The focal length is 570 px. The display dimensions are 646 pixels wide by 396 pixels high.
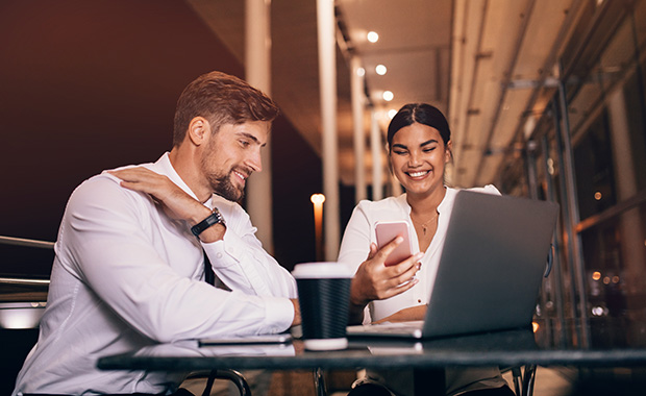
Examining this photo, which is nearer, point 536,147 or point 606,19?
point 606,19

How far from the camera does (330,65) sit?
24.0 feet

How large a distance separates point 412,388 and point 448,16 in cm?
706

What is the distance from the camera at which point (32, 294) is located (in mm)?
1867

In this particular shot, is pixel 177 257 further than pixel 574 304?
No

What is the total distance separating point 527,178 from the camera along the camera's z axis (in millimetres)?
9242

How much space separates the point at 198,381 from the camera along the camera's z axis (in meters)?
1.97

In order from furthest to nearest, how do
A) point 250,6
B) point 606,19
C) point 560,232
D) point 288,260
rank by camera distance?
1. point 288,260
2. point 560,232
3. point 250,6
4. point 606,19

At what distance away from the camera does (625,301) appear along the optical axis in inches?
178

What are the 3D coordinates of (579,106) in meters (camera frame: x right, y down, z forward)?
(2.51, -0.89, 5.52)

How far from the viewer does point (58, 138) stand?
437cm

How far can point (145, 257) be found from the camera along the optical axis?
3.65 ft

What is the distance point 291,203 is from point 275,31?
4.89 meters

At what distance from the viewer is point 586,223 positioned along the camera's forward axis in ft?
18.5

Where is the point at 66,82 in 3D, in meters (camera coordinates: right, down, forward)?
(-2.02, -0.90, 4.44)

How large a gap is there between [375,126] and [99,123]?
26.7ft

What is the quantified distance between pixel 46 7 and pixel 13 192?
143cm

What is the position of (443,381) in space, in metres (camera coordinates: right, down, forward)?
(0.22, 0.34, 1.06)

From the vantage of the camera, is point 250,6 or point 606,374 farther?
point 250,6

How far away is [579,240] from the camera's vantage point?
233 inches

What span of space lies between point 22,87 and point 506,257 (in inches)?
155

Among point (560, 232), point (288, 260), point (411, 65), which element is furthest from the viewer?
point (288, 260)

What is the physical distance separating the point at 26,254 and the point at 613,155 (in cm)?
442
